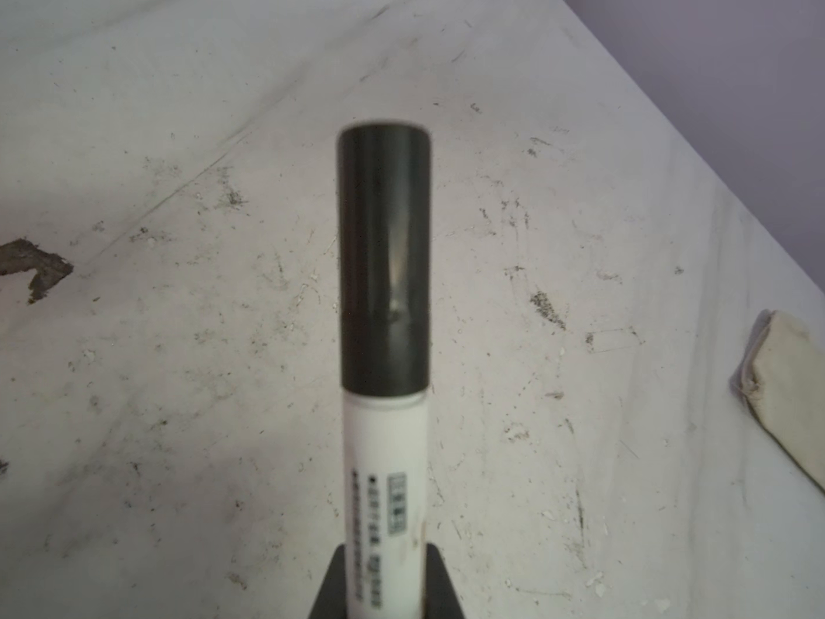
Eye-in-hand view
| estimated width of the black cap at (382, 152) | 0.5 in. |
| sensor-to-black cap at (382, 152) distance | 2.0 in. |
